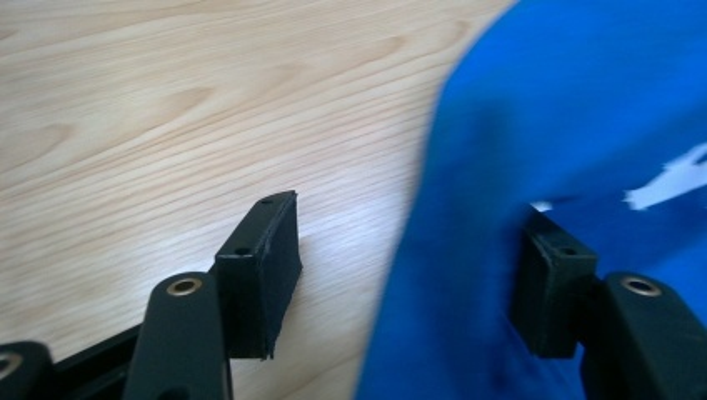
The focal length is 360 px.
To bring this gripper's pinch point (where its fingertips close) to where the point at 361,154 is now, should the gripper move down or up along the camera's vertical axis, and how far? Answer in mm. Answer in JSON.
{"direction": "up", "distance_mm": 24}

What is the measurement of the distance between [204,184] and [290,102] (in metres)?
0.045

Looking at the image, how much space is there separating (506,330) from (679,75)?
127mm

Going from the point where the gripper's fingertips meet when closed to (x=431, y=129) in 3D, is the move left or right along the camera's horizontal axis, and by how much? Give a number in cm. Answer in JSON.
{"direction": "right", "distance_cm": 1.8}

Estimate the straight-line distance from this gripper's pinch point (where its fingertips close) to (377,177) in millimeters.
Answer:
19

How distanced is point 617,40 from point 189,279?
183mm

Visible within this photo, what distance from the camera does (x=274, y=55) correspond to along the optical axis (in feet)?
0.494

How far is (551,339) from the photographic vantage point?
0.226 ft

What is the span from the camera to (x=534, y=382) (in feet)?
0.252

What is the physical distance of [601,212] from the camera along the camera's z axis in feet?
0.325

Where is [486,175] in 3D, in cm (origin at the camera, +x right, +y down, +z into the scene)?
(3.6, -0.7, 9.9)

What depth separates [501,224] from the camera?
86 mm

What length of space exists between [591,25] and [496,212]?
0.128 meters

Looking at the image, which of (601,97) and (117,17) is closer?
(601,97)

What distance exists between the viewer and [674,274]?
9.0cm

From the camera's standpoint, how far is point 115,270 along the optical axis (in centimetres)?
10.5

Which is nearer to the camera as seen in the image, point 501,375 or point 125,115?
point 501,375

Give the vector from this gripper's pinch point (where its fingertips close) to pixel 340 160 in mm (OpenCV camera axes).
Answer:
(-14, -21, 13)

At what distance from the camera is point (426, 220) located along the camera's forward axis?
0.100 m

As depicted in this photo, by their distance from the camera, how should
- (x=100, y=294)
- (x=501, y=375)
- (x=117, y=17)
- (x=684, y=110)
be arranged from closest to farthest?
(x=501, y=375)
(x=100, y=294)
(x=684, y=110)
(x=117, y=17)

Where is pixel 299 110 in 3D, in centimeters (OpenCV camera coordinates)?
(-2.1, -3.4, 13.7)

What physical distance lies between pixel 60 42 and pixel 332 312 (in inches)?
6.24

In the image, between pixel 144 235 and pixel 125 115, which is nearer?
pixel 144 235

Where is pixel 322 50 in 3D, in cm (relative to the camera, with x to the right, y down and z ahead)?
(-1.3, -6.4, 15.3)

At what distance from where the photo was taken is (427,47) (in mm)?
157

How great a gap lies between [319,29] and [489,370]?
0.147 m

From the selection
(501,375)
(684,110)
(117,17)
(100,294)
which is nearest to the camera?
(501,375)
